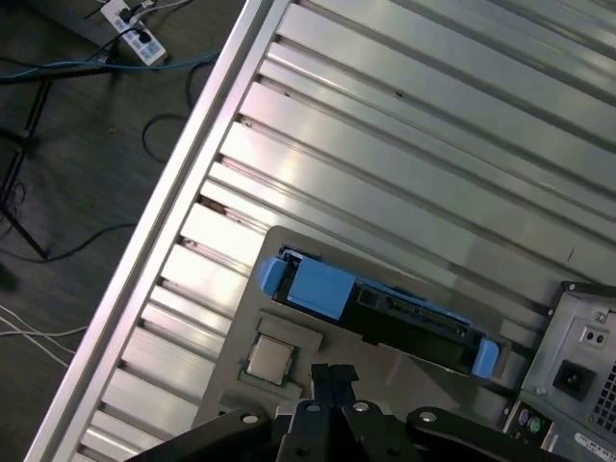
Estimate the real-world distance between the small square chip at 269,358 and the surface at 29,371.
A) 0.49 m
B) 0.77 m
C) 1.23 m
Answer: C)
Estimate the real-world distance between the disk at 404,313 and the surface at 79,254.
A) 0.14 m
B) 0.29 m
C) 0.60 m
D) 1.24 m
Answer: D)
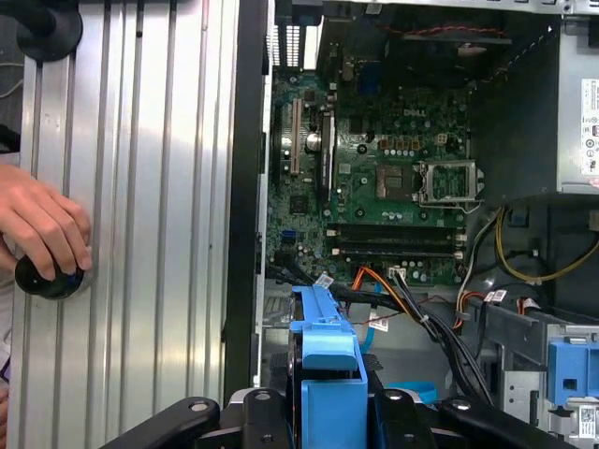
Estimate the real-world distance between the surface at 507,420 and the surface at 474,27.
A) 0.18 m
B) 0.31 m
Answer: B)
Estimate the real-world distance between the surface at 540,311 and the black knob at 56,287.
A) 0.74 m
B) 1.07 m
C) 1.55 m
D) 0.51 m
Answer: D)
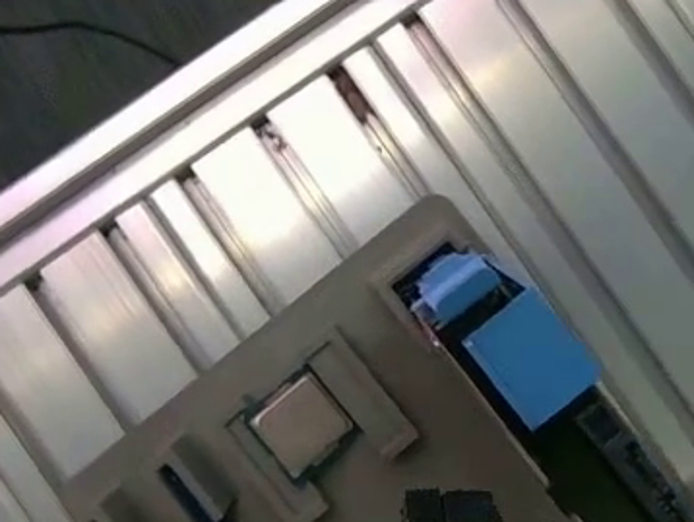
Estimate the real-world distance between the surface at 543,257 and the grey holder at 363,321.
A) 0.08 m
B) 0.05 m
C) 0.24 m
D) 0.14 m
Answer: A)
Estimate the real-world distance between the small square silver chip at 299,425 and the surface at 458,249.
A) 0.17 m
B) 0.29 m
C) 0.10 m
Answer: C)
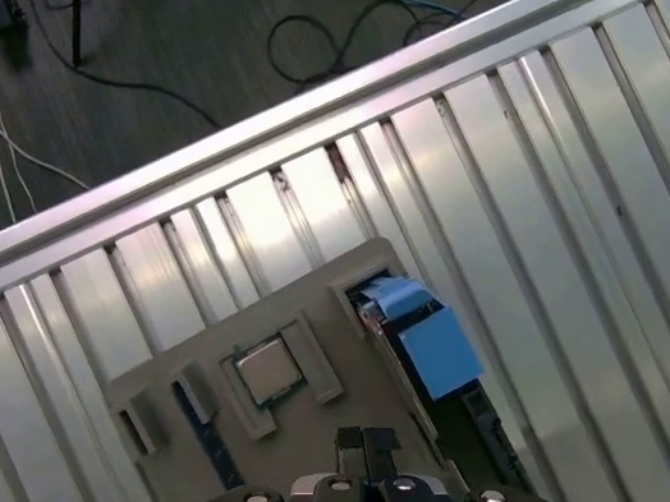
Estimate the real-world distance between the small square silver chip at 264,372 and the surface at 623,413.
A) 0.24 m
B) 0.52 m
Answer: A)
Estimate the real-world distance between the surface at 169,268 and the surface at 460,450.
A) 0.23 m
B) 0.11 m
Answer: A)
